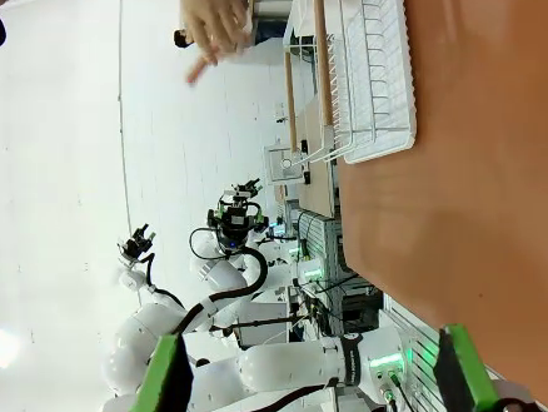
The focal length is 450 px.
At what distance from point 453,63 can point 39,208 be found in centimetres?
443.4

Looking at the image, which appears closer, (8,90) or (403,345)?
(403,345)

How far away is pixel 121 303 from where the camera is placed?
14.117ft

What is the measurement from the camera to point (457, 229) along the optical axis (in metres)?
0.57

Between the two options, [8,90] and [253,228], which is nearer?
[253,228]

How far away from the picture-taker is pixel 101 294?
426.9 cm

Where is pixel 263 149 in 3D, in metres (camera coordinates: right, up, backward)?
(-0.106, 0.541, -4.335)

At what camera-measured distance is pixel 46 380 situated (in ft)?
13.91

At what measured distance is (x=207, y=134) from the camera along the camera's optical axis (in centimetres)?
427.3

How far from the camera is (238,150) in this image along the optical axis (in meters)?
4.32

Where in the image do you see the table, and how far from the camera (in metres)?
(543,148), 0.367 metres

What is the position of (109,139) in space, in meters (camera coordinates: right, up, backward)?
(-1.596, 0.648, -4.171)

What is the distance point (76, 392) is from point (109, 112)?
9.613ft

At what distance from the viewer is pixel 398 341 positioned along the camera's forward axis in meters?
1.01

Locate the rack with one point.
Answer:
[368, 61]

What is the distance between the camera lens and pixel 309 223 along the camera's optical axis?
2.53 m

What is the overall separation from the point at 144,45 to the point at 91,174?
134.0 cm

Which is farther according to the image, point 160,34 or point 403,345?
point 160,34

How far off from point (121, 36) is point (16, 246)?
2.33m
